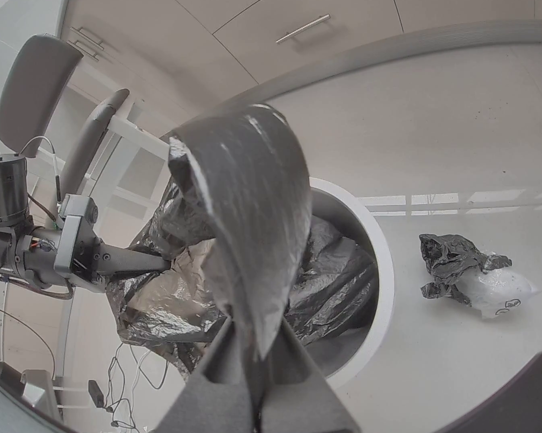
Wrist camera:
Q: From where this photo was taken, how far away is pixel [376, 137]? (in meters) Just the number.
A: 0.442
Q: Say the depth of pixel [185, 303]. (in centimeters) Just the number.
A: 15.6
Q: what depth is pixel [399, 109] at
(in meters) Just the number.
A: 0.424
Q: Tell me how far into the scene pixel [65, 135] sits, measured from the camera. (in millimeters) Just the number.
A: 653
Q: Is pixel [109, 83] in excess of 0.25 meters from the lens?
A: Yep
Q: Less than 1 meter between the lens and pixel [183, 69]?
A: Yep
